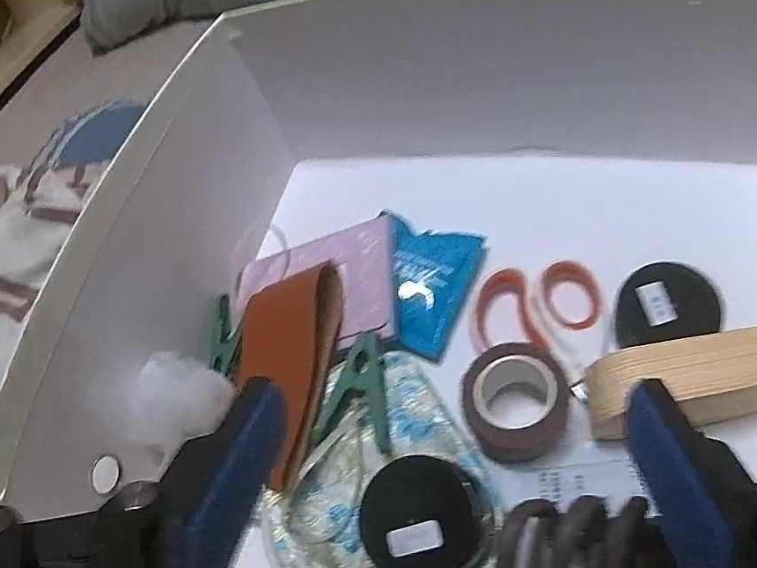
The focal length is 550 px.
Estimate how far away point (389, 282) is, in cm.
24.4
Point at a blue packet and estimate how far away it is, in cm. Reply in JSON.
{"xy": [436, 267], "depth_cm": 25.7}
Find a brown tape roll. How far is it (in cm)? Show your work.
Pixel: (529, 370)
Endpoints: (515, 343), (515, 462)
Size in pixels = 462 - 343 = 119 px
True size ≈ 4.5 cm
Distance = focal length × true size / size in pixels = 550 × 4.5 / 119 = 20.8 cm
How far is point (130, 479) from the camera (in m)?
0.196
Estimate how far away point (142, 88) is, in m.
0.486
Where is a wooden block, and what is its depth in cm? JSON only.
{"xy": [729, 374], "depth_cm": 17.4}
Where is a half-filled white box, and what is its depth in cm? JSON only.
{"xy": [602, 120], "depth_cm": 27.6}
